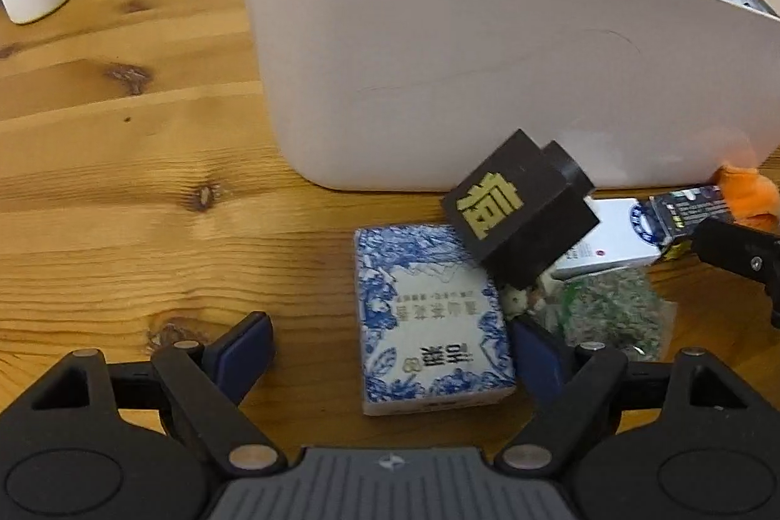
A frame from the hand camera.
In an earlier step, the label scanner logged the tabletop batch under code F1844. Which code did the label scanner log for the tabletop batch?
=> Code F1844
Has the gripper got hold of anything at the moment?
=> No, it isn't gripping anything, though a small box lies between its fingers.
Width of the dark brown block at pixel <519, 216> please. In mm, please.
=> About 46 mm.
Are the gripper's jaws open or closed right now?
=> The jaws are open, with a wide gap between them.
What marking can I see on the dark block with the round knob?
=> It has a gold-coloured character on one of its faces.
